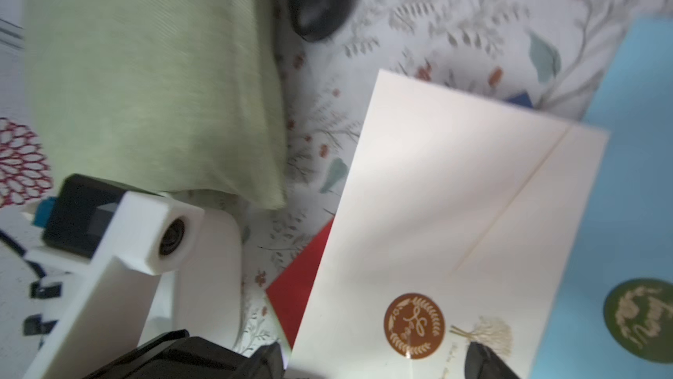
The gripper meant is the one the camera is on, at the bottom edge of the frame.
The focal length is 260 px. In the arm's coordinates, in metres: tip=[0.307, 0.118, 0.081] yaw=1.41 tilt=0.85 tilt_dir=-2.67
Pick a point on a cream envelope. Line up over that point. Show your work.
Cream envelope: pixel (472, 176)
Going straight down, the gripper lands at: (407, 346)
Gap right in the image ≈ 0.030 m
Gap up in the image ≈ 0.069 m
Image right, in the arm's axes = (cos(yaw), sin(yaw)) = (cos(1.41), sin(1.41)) = (0.160, 0.987)
Image up, in the arm's axes = (-sin(yaw), cos(yaw)) = (-0.987, 0.160)
Move = gap right · image right + gap up · image up = 0.030 · (0.160, 0.987) + 0.069 · (-0.987, 0.160) = (-0.063, 0.041) m
Goal = tip + move = (0.307, 0.118) + (-0.063, 0.041) = (0.244, 0.159) m
Distance to move = √((-0.063)² + 0.041²) = 0.075 m
Lined up before moving (within 0.02 m)? 0.075 ≥ 0.02, so no
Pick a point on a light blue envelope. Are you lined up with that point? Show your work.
Light blue envelope: pixel (668, 218)
Going straight down, the gripper lands at: (407, 346)
Gap right in the image ≈ 0.098 m
Gap up in the image ≈ 0.051 m
Image right, in the arm's axes = (cos(yaw), sin(yaw)) = (cos(1.41), sin(1.41)) = (0.160, 0.987)
Image up, in the arm's axes = (-sin(yaw), cos(yaw)) = (-0.987, 0.160)
Move = gap right · image right + gap up · image up = 0.098 · (0.160, 0.987) + 0.051 · (-0.987, 0.160) = (-0.035, 0.105) m
Goal = tip + move = (0.307, 0.118) + (-0.035, 0.105) = (0.272, 0.223) m
Distance to move = √((-0.035)² + 0.105²) = 0.111 m
Lined up (within 0.02 m)? 0.111 ≥ 0.02, so no
